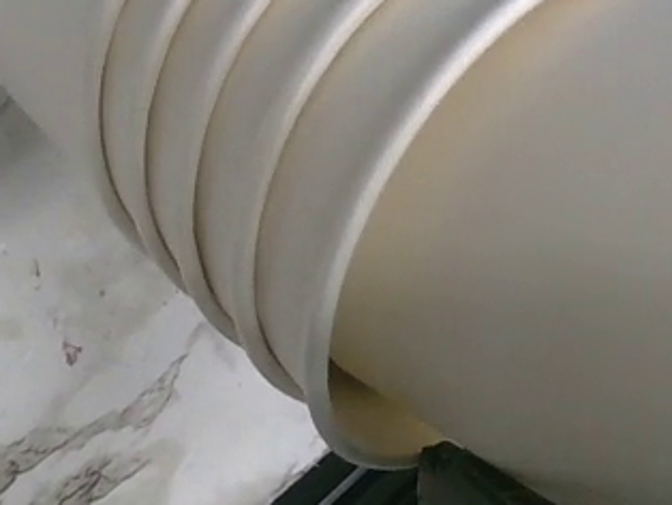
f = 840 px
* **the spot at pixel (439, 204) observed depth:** 11.2 centimetres
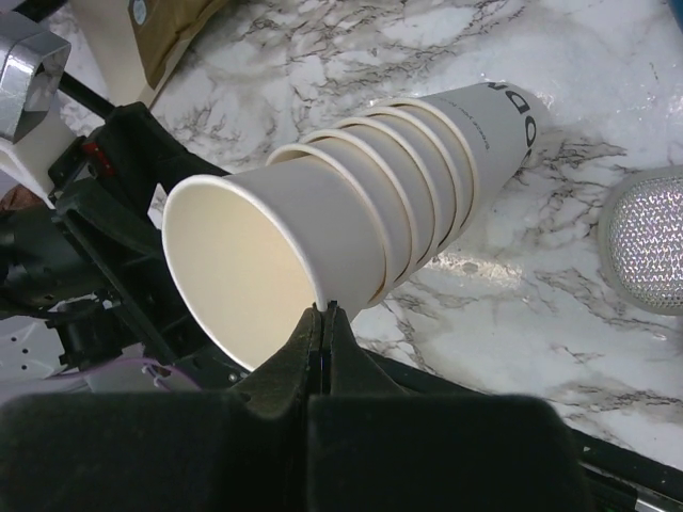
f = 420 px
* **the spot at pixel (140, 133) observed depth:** 25.5 centimetres
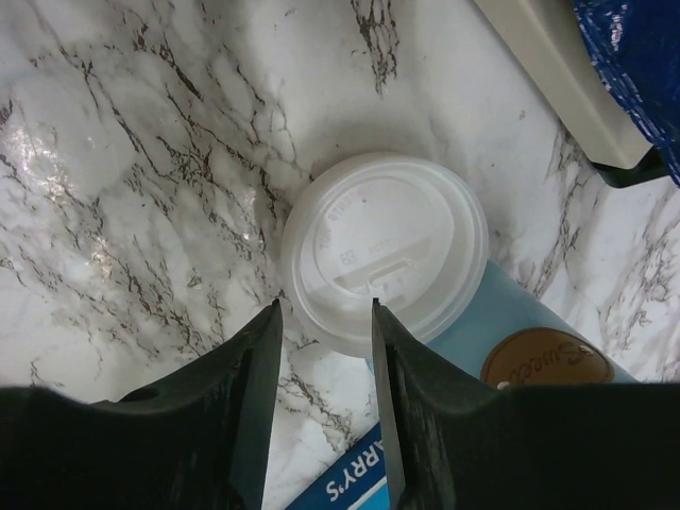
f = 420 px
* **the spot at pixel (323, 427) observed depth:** 28.2 centimetres
